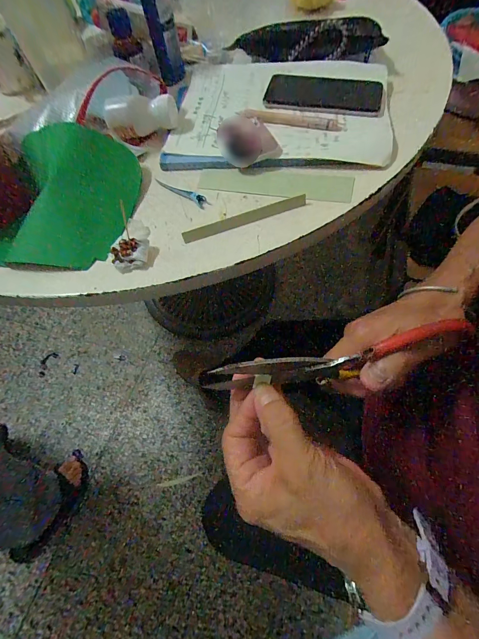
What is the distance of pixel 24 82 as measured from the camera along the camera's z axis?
49.8cm

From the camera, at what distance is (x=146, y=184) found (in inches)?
15.34

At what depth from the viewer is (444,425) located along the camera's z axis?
0.832 feet

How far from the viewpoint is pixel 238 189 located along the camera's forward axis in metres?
0.372

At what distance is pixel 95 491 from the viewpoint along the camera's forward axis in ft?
2.799

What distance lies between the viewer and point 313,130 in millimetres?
392

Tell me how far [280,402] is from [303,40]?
0.549 m

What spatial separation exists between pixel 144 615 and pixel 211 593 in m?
0.168

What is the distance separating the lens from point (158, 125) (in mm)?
411

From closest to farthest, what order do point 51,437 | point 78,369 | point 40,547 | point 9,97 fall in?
point 9,97 < point 40,547 < point 51,437 < point 78,369

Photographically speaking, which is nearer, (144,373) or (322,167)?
(322,167)

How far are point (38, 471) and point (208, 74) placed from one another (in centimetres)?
107.0

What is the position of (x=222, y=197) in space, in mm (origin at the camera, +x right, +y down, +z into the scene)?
(-21, -151, 369)

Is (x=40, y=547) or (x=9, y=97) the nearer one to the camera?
(x=9, y=97)

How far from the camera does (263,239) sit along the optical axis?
33.5 cm

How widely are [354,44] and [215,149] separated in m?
0.279

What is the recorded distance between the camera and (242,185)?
0.375m

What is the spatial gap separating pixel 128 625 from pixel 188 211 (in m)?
0.951

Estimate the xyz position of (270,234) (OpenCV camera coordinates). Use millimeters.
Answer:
(35, -96, 337)

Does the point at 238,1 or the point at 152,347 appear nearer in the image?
the point at 238,1

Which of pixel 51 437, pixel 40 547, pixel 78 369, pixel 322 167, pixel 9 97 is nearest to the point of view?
pixel 322 167

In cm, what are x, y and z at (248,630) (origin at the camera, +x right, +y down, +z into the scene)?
(2.1, 70.5, 67.8)

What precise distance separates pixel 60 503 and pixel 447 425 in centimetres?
99.9
